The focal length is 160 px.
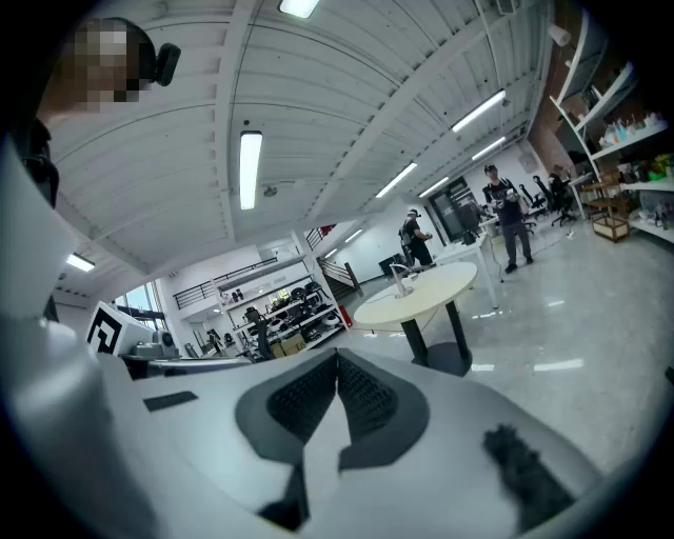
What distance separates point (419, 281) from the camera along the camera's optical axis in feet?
4.43

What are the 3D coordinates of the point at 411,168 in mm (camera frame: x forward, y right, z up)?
(2909, 1529, 2176)

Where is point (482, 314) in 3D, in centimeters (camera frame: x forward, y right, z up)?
(146.3, 168.9, -52.8)

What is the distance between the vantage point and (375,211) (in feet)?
17.66

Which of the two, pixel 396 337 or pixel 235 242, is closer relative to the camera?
pixel 396 337

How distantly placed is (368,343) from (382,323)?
172.0 centimetres

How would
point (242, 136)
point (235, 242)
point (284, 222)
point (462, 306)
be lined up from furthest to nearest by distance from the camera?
1. point (284, 222)
2. point (235, 242)
3. point (462, 306)
4. point (242, 136)

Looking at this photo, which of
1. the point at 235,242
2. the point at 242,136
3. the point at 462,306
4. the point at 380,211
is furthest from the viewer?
the point at 380,211

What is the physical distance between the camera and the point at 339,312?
336.0cm

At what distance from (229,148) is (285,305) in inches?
102.02

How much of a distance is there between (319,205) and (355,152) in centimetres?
156.1

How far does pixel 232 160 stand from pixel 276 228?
7.288 ft

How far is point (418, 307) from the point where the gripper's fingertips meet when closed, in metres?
0.84

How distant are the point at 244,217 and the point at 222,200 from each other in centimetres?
105.1

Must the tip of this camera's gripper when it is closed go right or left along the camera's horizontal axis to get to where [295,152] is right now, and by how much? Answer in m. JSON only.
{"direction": "left", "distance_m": 0.643}

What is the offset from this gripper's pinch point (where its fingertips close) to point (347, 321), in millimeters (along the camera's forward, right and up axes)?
(3354, 158, -1117)

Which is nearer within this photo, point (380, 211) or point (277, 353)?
point (277, 353)

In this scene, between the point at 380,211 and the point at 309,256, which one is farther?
the point at 380,211

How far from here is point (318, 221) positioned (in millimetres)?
4420

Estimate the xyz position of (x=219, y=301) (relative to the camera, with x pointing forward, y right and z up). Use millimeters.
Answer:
(2322, -2085, -551)

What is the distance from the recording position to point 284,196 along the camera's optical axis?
9.413 ft

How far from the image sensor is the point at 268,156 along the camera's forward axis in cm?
177.9

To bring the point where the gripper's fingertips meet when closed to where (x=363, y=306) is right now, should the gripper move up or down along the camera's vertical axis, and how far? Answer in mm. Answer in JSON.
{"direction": "down", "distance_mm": 288}

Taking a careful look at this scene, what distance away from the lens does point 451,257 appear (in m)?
1.66

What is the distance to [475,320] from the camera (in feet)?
4.78

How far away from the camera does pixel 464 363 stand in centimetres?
99.5

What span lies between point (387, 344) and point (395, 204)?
4.60 meters
